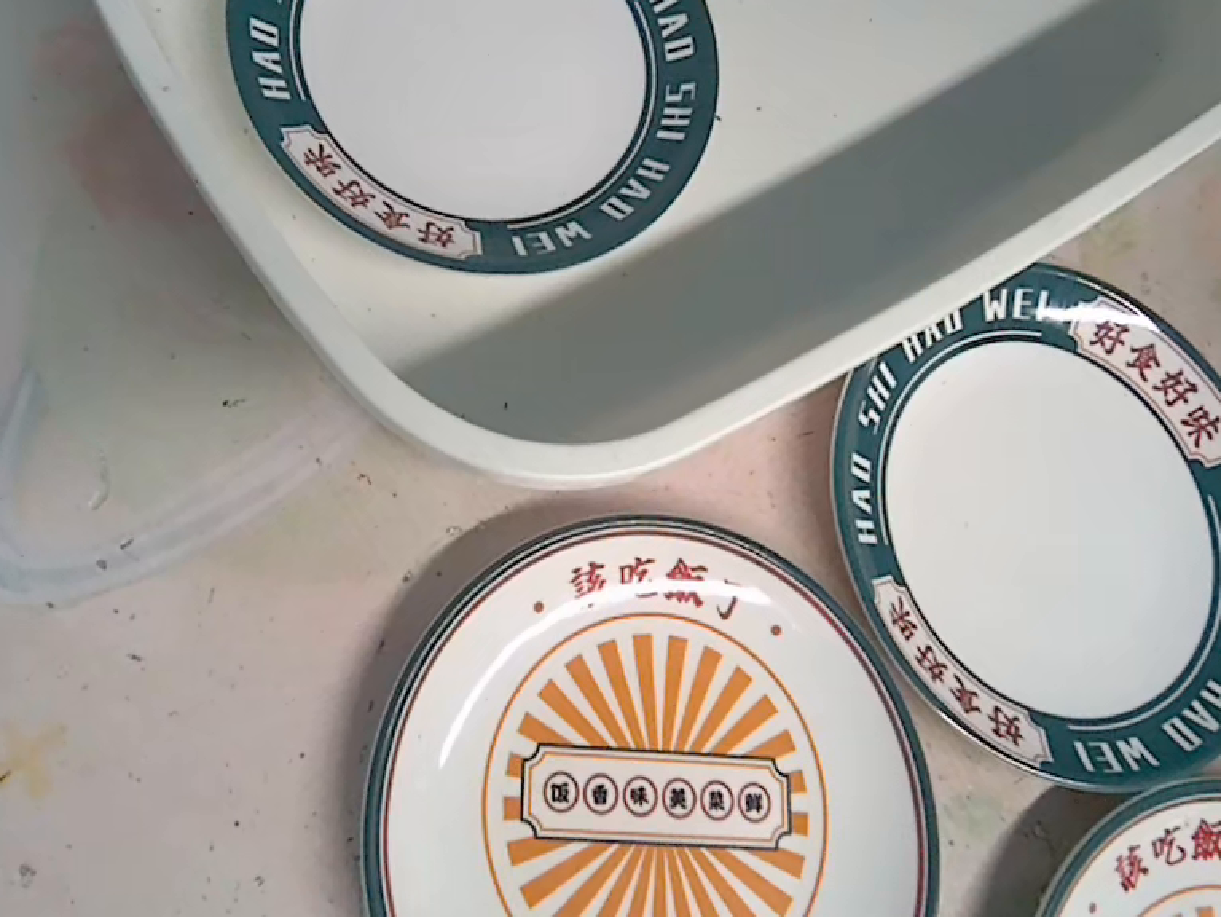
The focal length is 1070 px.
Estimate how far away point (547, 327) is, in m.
0.378
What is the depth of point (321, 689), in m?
0.333
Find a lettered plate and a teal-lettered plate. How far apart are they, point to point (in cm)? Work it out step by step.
Lettered plate: pixel (646, 785), depth ≈ 34.1 cm
Teal-lettered plate: pixel (466, 8), depth ≈ 39.5 cm
Offset across the image ≈ 25.5 cm
Depth offset = 39.5 − 34.1 = 5.4 cm
Distance = √(offset across the image² + depth offset²) = √(25.5² + 5.4²) = 26.1 cm
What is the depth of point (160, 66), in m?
0.286
